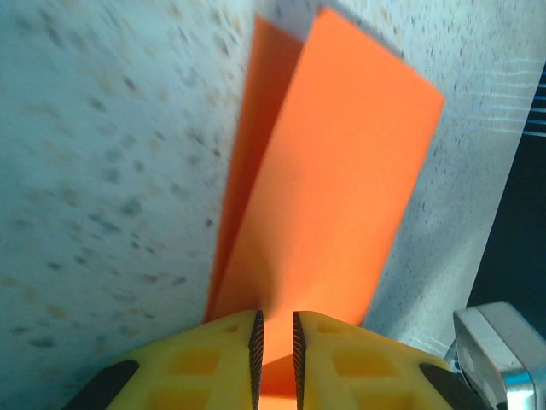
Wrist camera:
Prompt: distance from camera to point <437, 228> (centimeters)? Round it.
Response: 24

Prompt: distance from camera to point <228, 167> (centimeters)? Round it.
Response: 7

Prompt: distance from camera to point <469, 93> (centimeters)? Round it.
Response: 21

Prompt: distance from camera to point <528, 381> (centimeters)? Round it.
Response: 11

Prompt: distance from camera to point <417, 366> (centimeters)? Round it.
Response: 6

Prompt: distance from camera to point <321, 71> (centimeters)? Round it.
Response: 9

